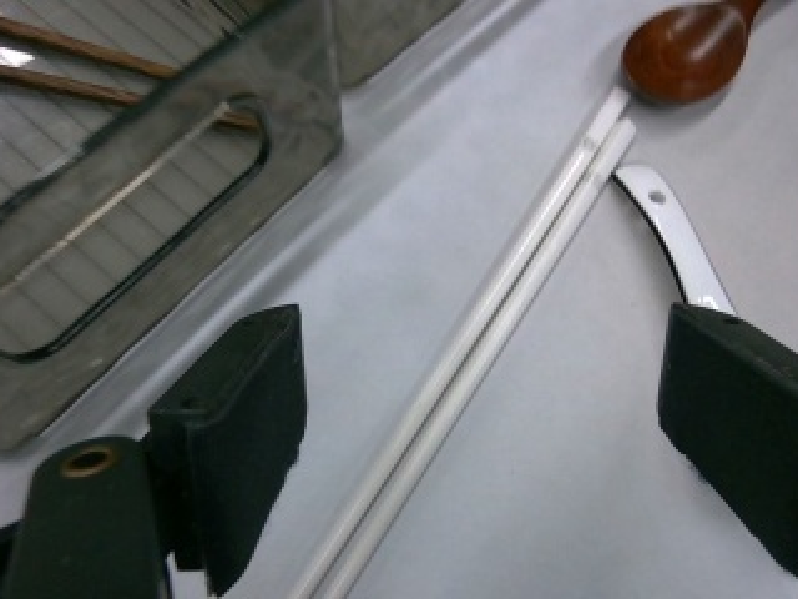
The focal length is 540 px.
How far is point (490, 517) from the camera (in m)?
0.17
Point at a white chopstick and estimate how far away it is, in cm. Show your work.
Position in the image: (387, 482)
Edge pixels: (452, 340), (490, 364)
Size in the image = sqrt((490 - 452)^2 + (364 - 340)^2) = 45 px
True size: about 1.5 cm
Distance = focal length * true size / size in the image = 540 * 1.5 / 45 = 18.0 cm
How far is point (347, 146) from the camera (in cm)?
19.9
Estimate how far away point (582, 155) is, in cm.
20.9
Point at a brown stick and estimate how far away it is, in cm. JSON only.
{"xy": [58, 43], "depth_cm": 19.3}
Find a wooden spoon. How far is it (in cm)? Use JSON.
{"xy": [684, 48], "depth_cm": 20.8}
